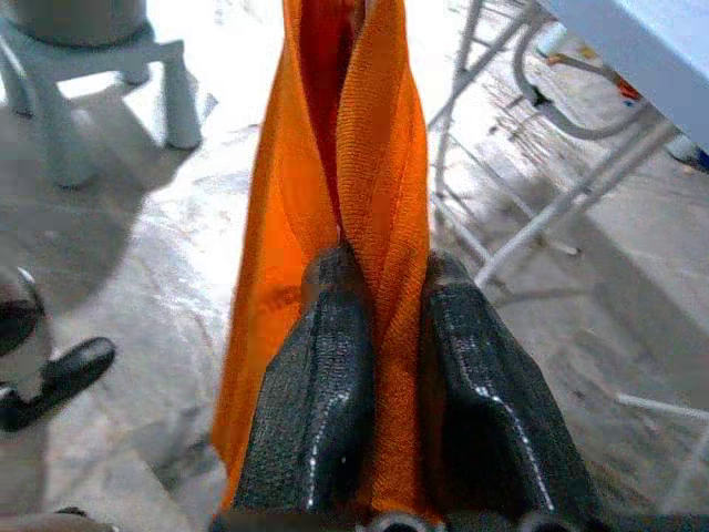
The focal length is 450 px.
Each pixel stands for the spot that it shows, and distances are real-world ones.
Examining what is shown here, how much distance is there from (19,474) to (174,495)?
9.18 inches

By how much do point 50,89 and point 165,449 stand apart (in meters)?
0.685

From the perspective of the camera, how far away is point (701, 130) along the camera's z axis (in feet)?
1.254

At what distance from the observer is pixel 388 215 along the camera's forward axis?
0.252 feet

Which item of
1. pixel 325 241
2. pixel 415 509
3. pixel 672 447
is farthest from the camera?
pixel 672 447

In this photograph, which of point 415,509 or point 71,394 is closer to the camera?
point 415,509

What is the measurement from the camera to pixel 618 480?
3.117 feet

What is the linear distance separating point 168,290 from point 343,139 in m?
0.906

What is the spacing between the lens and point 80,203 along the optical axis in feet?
3.063

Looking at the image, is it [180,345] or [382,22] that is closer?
[382,22]

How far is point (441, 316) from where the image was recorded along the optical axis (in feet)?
0.215

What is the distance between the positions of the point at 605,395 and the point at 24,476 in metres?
1.155

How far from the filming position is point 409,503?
0.065 meters

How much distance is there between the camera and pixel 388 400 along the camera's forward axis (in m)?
0.069

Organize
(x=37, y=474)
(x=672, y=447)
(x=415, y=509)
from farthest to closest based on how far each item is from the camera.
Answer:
(x=672, y=447) → (x=37, y=474) → (x=415, y=509)

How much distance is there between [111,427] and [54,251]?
1.206 feet

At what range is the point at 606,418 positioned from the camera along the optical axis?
1016mm

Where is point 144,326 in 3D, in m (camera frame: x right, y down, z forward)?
(-0.403, 0.124, 0.859)

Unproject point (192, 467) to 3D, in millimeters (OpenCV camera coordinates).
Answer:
(-280, 355, 773)

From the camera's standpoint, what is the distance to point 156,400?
31.72 inches

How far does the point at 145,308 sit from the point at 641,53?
2.830ft

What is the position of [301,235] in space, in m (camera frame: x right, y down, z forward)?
(-0.012, -0.006, 0.104)
